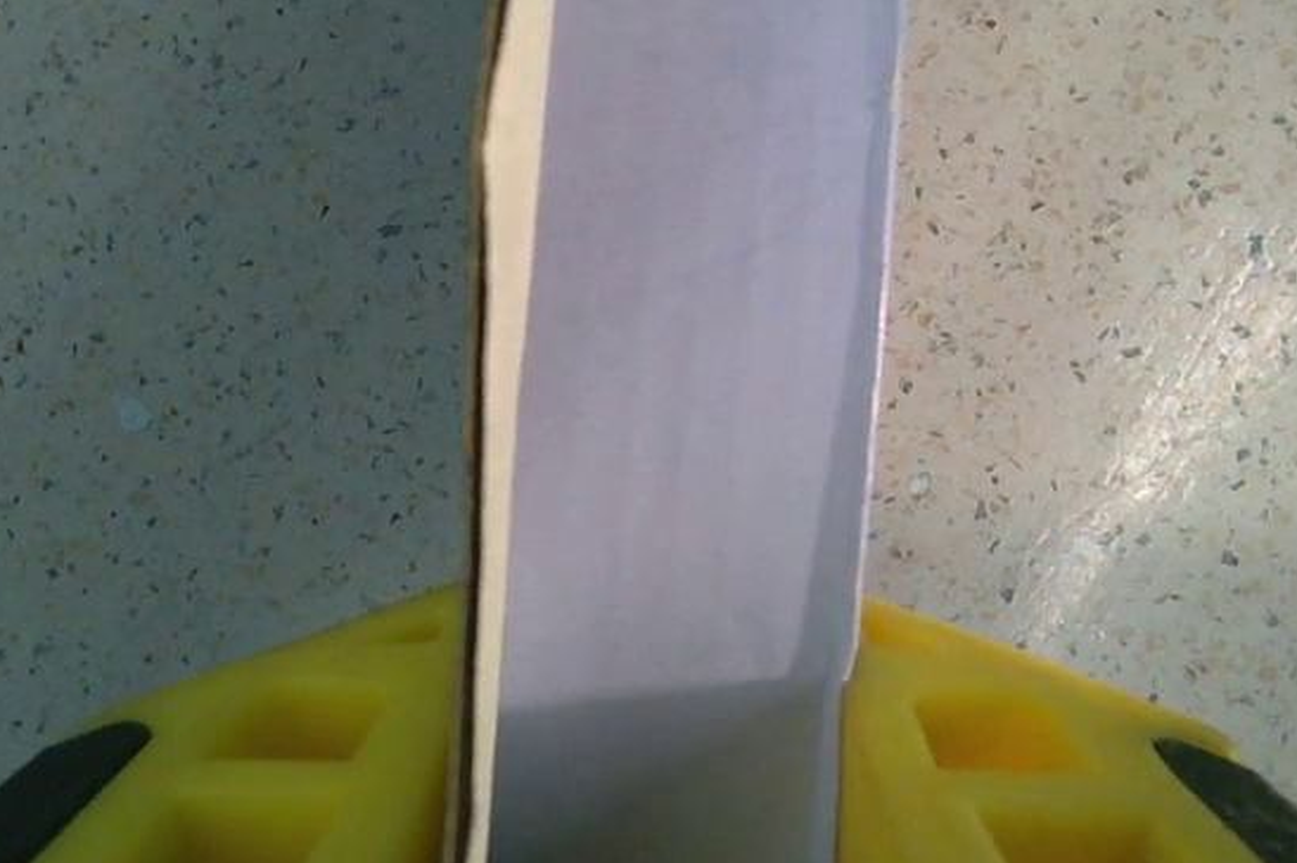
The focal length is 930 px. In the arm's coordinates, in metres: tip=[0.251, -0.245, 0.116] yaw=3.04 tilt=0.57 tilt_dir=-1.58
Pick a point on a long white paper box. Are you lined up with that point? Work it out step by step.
Long white paper box: pixel (693, 257)
Where the gripper would land: (645, 638)
Error right in the image ~ 0.005 m
Error up in the image ~ 0.036 m
Image right, in the arm's axes = (cos(yaw), sin(yaw)) = (cos(3.04), sin(3.04)) = (-0.995, 0.101)
Image up, in the arm's axes = (-sin(yaw), cos(yaw)) = (-0.101, -0.995)
Move = error right * image right + error up * image up = 0.005 * (-0.995, 0.101) + 0.036 * (-0.101, -0.995) = (-0.009, -0.035) m
New position = tip + move = (0.251, -0.245) + (-0.009, -0.035) = (0.242, -0.280) m
Length of the move = sqrt((-0.009)**2 + (-0.035)**2) = 0.036 m
Lined up (within 0.02 m)? 0.036 >= 0.02, so no
